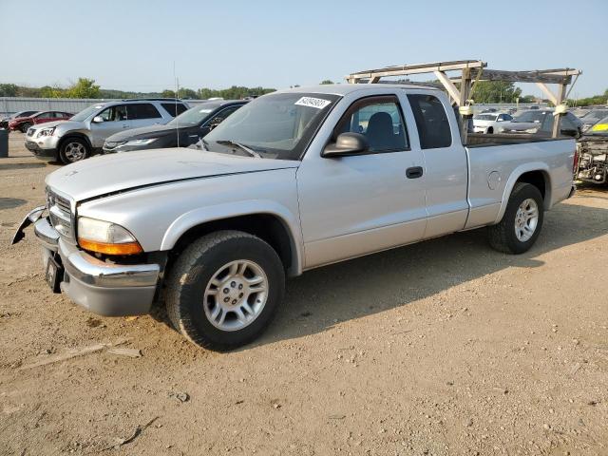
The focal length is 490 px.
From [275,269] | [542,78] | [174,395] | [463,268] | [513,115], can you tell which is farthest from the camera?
[513,115]

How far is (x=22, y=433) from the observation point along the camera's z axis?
257cm

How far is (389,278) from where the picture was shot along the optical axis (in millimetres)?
4781

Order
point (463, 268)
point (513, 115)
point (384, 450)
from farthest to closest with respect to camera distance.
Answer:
point (513, 115), point (463, 268), point (384, 450)

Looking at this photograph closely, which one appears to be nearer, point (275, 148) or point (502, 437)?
point (502, 437)

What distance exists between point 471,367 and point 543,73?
15.7 feet

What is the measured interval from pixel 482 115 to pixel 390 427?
83.5 feet

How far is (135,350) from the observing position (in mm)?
3432

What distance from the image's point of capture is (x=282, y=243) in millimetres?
3682

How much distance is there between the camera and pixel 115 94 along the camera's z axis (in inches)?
2141

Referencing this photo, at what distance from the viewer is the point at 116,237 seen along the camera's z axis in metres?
2.90

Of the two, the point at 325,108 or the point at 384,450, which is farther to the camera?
the point at 325,108

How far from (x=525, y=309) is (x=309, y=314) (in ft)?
6.07

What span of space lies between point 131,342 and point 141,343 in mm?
74

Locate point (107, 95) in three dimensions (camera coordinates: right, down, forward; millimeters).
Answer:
(-24392, -16478, 60406)

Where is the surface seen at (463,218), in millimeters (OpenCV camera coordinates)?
(1567, -89, 4785)

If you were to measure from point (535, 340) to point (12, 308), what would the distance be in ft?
13.5

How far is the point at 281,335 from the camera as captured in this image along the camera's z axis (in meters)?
3.65

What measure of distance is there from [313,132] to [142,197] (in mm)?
1414

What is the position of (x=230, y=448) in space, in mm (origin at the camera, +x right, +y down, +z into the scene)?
(-377, 1131, 2488)

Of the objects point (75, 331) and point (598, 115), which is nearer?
point (75, 331)

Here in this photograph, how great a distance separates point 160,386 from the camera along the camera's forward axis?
302cm

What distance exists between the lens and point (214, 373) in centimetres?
315
